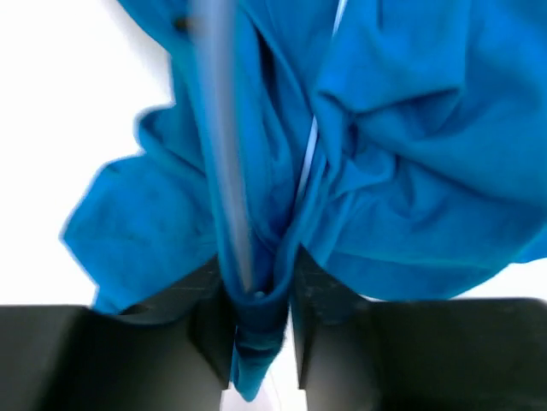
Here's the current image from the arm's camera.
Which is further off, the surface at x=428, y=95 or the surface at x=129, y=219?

The surface at x=129, y=219

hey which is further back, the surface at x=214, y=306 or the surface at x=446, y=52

The surface at x=446, y=52

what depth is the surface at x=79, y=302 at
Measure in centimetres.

30.8 centimeters

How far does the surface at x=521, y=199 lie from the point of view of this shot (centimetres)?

13.0 centimeters

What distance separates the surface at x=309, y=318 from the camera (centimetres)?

6.3 centimeters

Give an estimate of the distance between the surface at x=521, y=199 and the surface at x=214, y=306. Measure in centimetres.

12.4 centimeters

